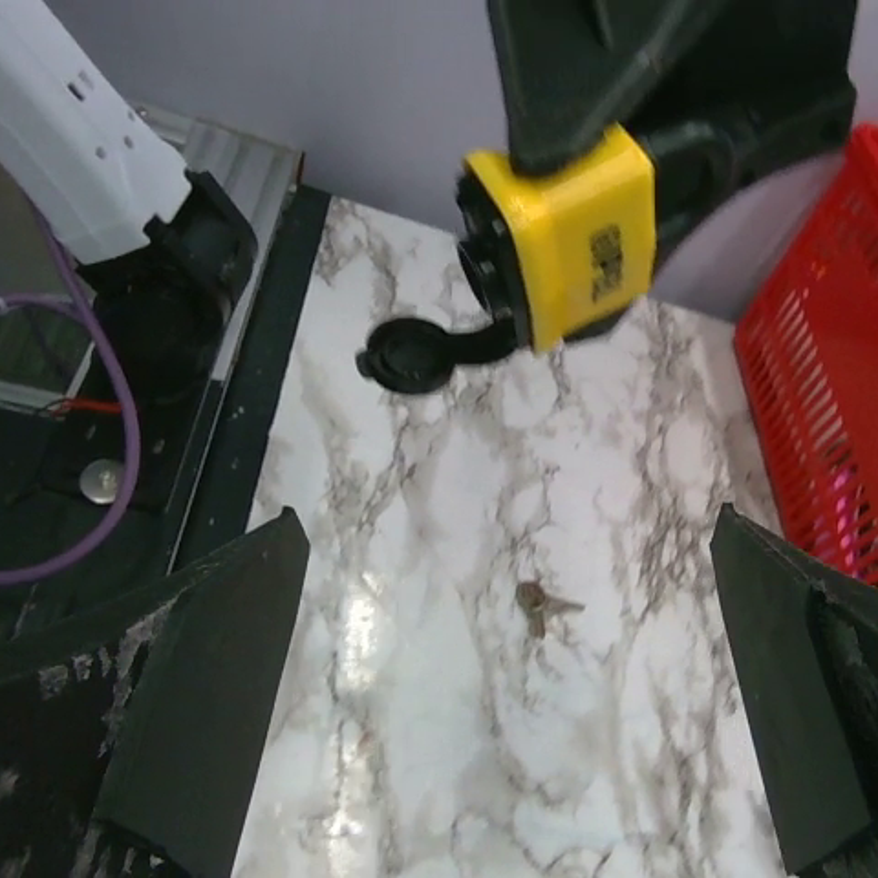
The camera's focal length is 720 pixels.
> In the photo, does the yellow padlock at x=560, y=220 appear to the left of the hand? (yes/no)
no
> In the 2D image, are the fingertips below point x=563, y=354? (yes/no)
yes
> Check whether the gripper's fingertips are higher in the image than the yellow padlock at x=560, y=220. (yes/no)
no
